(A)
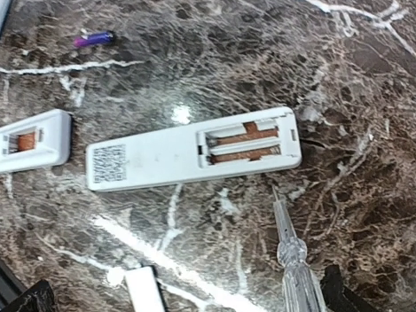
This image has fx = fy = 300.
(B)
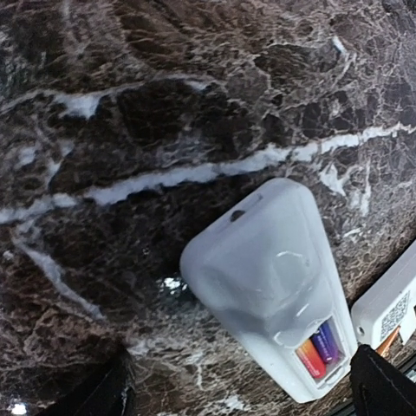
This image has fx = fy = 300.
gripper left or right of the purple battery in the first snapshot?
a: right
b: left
a
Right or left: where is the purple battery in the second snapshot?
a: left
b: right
b
